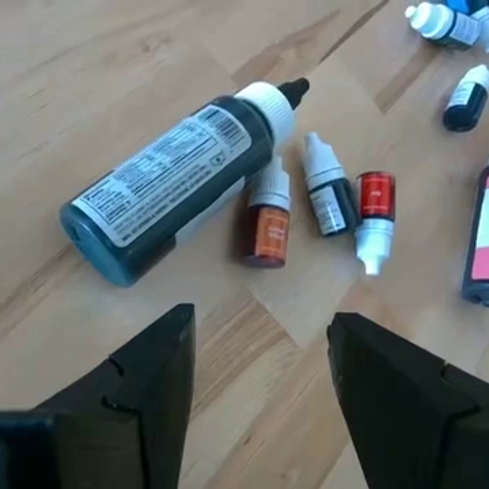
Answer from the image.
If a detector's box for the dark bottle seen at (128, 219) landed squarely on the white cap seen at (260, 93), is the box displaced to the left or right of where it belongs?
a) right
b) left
a
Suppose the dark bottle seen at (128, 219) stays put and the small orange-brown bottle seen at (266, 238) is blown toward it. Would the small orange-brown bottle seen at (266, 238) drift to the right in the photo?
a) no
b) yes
a
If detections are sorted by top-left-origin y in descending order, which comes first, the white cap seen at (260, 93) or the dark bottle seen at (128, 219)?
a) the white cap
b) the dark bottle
b
